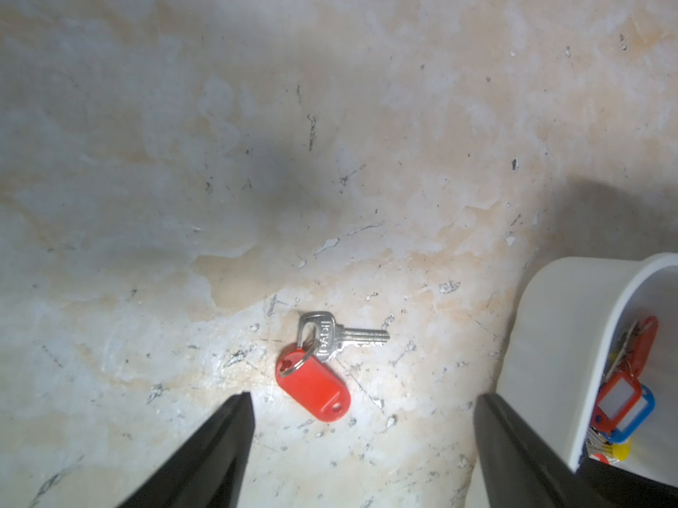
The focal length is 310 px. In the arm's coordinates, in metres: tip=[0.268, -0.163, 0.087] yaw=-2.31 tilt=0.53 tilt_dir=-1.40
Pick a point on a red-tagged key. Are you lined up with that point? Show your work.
Red-tagged key: at (309, 383)
Where the gripper would land: (328, 326)
Error right in the picture ≈ -0.010 m
Error up in the picture ≈ -0.027 m
Picture right, in the arm's axes = (cos(yaw), sin(yaw)) = (cos(-2.31), sin(-2.31)) = (-0.674, -0.739)
Picture up, in the arm's axes = (-sin(yaw), cos(yaw)) = (0.739, -0.674)
Move = error right × picture right + error up × picture up = -0.010 × (-0.674, -0.739) + (-0.027) × (0.739, -0.674) = (-0.013, 0.026) m
Goal = tip + move = (0.268, -0.163) + (-0.013, 0.026) = (0.255, -0.137) m
Distance to move = √((-0.013)² + 0.026²) = 0.029 m
Lined up (within 0.02 m)? 0.029 ≥ 0.02, so no
